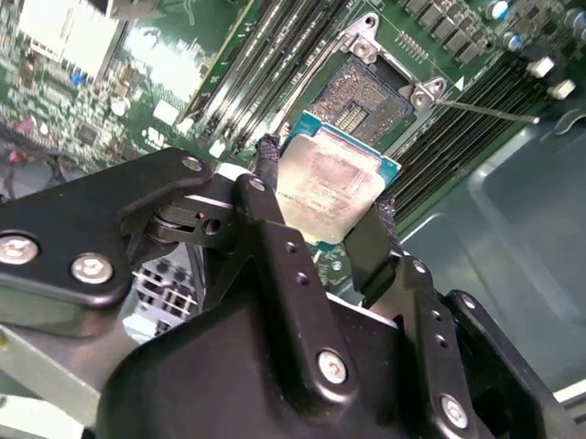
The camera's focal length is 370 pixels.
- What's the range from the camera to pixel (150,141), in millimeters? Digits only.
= 240
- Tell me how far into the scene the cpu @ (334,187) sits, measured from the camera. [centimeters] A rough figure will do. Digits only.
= 14
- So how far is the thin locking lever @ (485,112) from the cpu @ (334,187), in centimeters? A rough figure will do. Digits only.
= 14
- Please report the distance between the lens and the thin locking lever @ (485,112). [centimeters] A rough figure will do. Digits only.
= 22
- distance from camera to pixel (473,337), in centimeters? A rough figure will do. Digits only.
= 10
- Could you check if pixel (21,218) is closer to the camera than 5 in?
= yes
